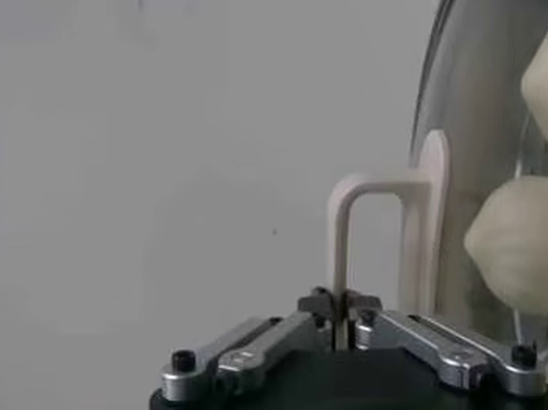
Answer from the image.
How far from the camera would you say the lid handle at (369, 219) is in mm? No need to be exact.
521
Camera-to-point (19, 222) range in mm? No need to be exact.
539
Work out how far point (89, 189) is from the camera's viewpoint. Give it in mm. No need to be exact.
527
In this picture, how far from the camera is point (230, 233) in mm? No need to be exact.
526
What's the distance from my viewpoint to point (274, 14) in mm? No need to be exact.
476
